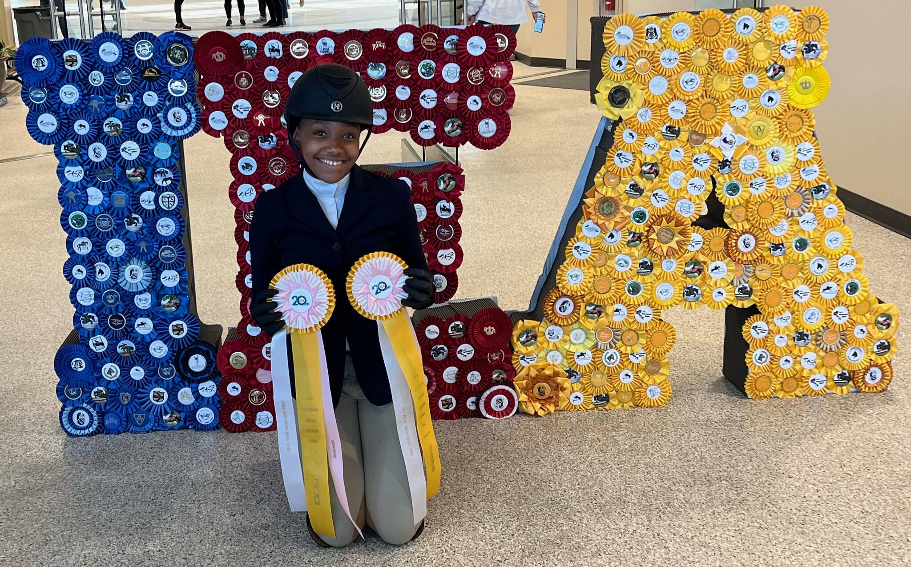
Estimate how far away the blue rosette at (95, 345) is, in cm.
244.7
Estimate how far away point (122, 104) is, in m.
2.262
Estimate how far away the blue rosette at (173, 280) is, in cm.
240.2
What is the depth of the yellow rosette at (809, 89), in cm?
235.0
